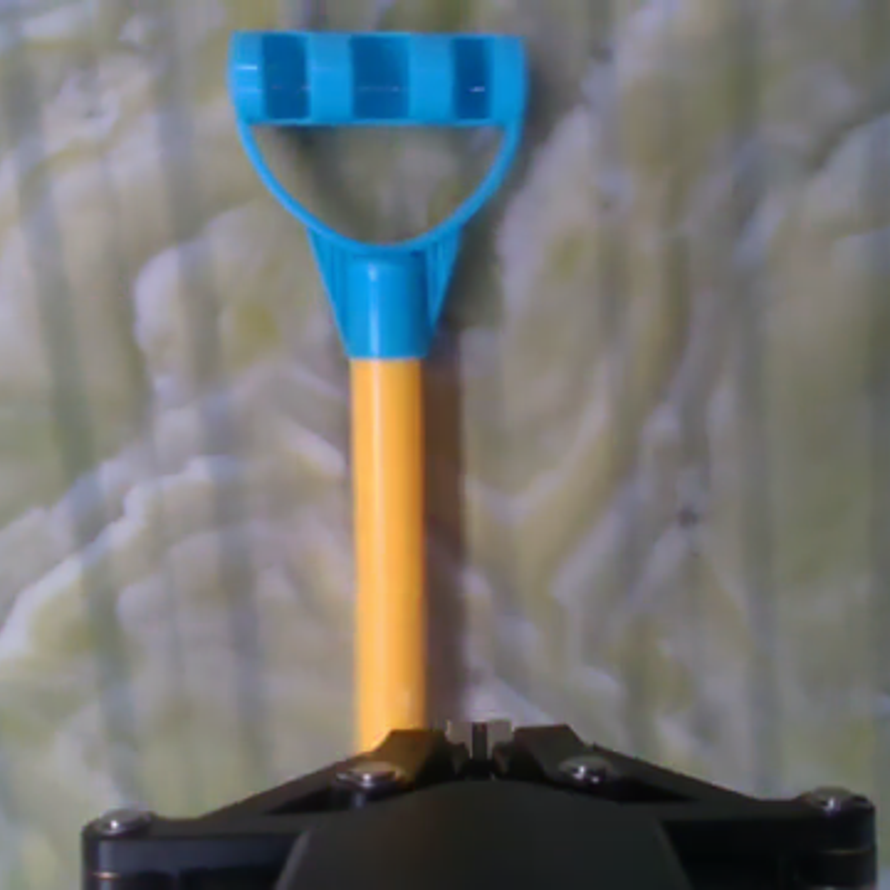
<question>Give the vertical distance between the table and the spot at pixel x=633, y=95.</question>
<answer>0.0 centimetres</answer>
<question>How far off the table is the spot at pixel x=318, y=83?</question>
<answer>3.3 centimetres</answer>
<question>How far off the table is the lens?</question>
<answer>34.7 centimetres</answer>
